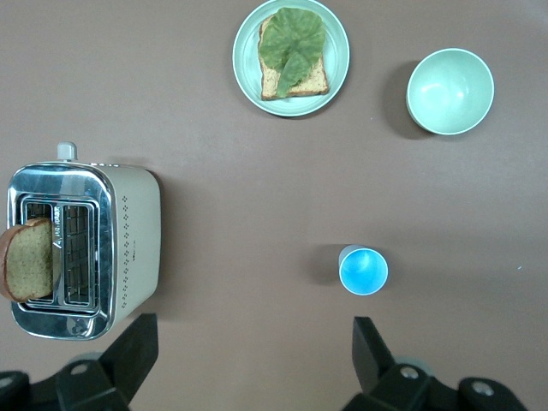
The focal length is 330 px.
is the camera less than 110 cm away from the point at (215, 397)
Yes.
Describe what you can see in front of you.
I'm looking down at a plain greyish-brown surface with a silver and cream toaster on the left, which has a slice of bread in it. Near the top is a pale-green plate holding bread with a green leaf on it, and there's a matching bowl and a small blue cup to the right. Two dark gripper parts show along the bottom edge.
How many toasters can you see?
I can see one toaster.
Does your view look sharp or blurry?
Mostly sharp and clear
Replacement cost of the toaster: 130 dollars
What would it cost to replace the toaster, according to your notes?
130 dollars
